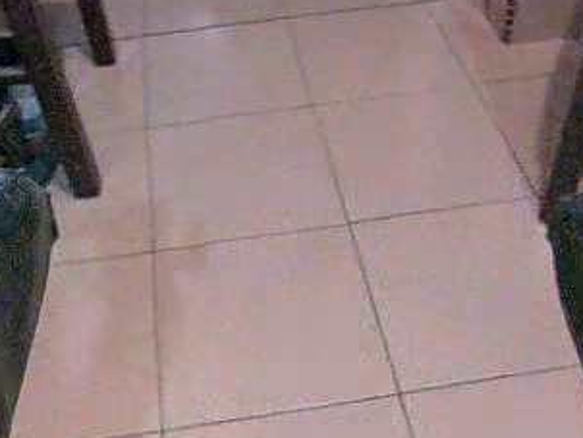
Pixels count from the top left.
Q1. The point at (404,398) is how far from the camera?
A) 90.0 centimetres B) 53.4 centimetres C) 151.5 centimetres D) 31.7 centimetres
A1. A) 90.0 centimetres

Q2. Does the point at (114,230) or the point at (217,383) sit farther from the camera?
A) the point at (217,383) B) the point at (114,230)
A2. B) the point at (114,230)

Q3. What's the camera's distance to the point at (483,31)?
A) 256.7 centimetres B) 134.7 centimetres
A3. B) 134.7 centimetres

Q4. What's the distance to the point at (2,273) from the camera position?
A) 7.9 centimetres B) 2.1 centimetres C) 4.0 centimetres D) 15.4 centimetres
A4. A) 7.9 centimetres

